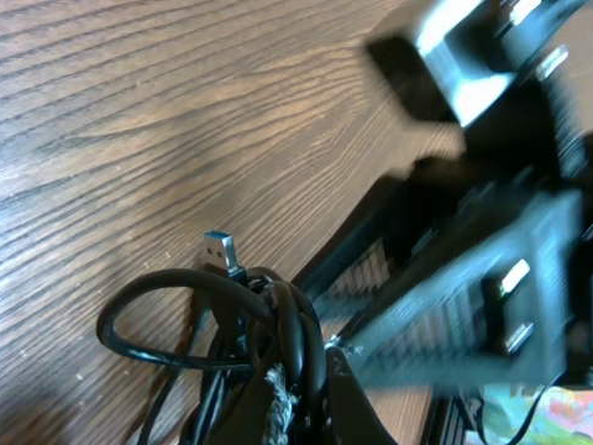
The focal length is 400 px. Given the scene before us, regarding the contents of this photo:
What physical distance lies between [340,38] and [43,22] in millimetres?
284

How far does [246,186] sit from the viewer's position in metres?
0.257

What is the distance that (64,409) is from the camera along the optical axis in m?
0.156

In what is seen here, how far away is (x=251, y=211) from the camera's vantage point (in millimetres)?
256

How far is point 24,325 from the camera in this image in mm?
151

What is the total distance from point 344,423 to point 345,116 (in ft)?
1.125

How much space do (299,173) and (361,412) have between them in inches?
9.87

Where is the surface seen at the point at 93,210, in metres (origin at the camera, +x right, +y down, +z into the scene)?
(-0.088, -0.005, 0.178)

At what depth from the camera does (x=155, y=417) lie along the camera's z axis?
0.183m

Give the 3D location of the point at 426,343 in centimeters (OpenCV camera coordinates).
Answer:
(4.2, 3.8, 12.6)

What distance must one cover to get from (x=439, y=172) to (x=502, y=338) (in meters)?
0.069

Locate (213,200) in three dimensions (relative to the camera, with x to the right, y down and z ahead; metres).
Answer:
(-0.047, -0.012, 0.232)

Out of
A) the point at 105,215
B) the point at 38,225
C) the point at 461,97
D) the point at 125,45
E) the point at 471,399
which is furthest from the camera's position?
the point at 471,399

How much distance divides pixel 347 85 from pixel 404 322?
31.6cm

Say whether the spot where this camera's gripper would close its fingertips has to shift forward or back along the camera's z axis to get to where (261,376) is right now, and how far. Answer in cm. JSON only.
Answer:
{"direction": "back", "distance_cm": 2.0}

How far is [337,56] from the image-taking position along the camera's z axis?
0.385 meters

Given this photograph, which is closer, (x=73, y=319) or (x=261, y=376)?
(x=261, y=376)

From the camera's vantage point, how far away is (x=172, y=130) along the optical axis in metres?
0.219

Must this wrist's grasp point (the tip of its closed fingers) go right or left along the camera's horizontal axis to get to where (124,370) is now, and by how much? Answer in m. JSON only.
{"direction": "left", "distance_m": 0.078}

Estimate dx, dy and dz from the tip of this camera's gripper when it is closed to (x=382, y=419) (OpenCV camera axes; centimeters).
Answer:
(7.0, 13.4, 24.1)

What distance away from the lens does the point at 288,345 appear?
0.082 m

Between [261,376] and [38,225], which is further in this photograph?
[38,225]

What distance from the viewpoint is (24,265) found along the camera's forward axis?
0.506ft

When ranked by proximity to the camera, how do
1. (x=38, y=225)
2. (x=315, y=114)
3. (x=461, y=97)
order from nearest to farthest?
1. (x=461, y=97)
2. (x=38, y=225)
3. (x=315, y=114)

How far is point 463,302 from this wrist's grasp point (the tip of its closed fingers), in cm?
5.9

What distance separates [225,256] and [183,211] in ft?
0.288
